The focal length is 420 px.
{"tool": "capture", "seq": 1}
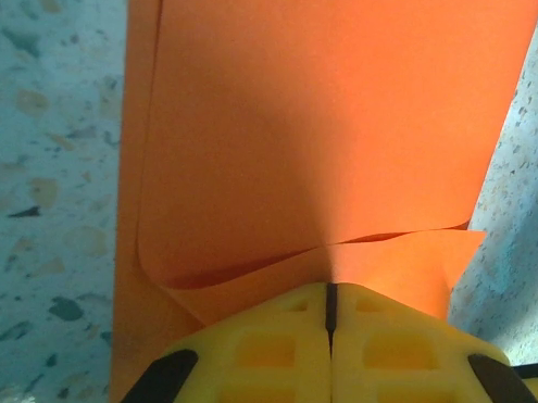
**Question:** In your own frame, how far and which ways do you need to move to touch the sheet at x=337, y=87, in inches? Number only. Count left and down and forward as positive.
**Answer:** (+0.0, -1.9, +0.2)

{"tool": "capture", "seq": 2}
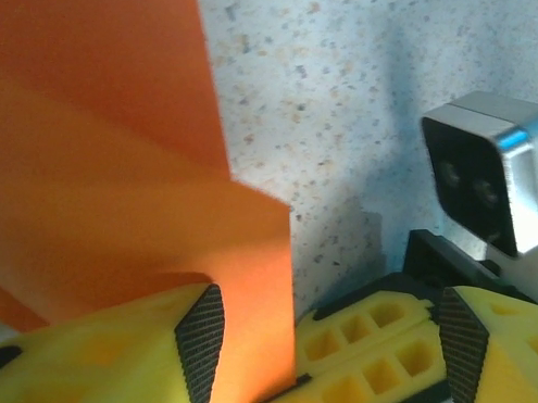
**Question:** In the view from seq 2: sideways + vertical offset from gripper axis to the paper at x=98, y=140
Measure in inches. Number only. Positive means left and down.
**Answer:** (+1.8, -1.5)

